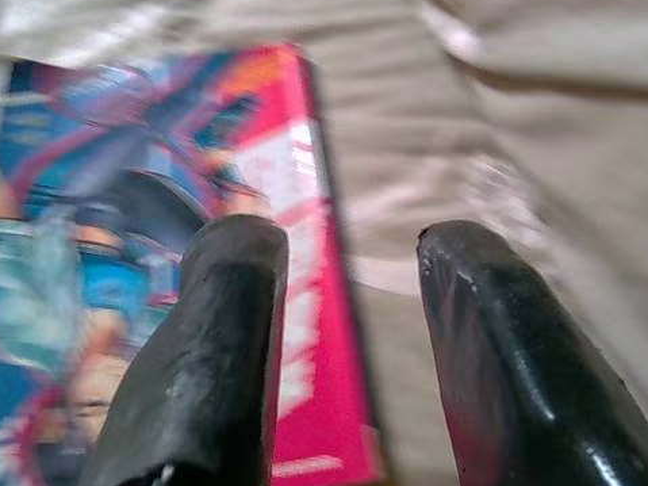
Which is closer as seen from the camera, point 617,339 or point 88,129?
point 617,339

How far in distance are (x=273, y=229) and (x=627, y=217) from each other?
0.420 ft

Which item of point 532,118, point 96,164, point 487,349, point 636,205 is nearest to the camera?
point 487,349

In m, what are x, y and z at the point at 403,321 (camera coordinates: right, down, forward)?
(0.030, 0.030, 0.206)

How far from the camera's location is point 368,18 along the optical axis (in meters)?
0.286

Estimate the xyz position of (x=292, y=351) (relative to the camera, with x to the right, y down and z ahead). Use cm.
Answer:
(-1.2, 4.0, 20.2)

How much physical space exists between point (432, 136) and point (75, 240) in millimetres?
163

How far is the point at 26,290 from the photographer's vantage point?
220 mm

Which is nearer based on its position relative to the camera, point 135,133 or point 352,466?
point 352,466

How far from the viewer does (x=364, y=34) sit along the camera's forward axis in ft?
0.920

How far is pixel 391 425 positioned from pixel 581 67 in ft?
0.446

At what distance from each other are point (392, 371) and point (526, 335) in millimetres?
138

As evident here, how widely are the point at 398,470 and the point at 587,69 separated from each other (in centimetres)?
14.6

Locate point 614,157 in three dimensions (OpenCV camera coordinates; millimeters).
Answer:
(92, -27, 167)

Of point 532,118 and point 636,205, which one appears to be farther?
point 532,118

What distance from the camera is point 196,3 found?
313 millimetres

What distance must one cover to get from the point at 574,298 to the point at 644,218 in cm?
4.4

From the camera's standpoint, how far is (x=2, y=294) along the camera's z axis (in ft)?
0.710

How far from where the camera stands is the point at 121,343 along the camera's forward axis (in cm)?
21.0

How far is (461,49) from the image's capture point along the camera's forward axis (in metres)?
0.231

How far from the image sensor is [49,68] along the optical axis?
26.9cm

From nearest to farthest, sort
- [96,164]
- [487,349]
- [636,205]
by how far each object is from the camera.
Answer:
[487,349] < [636,205] < [96,164]

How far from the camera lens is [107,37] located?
1.007 feet
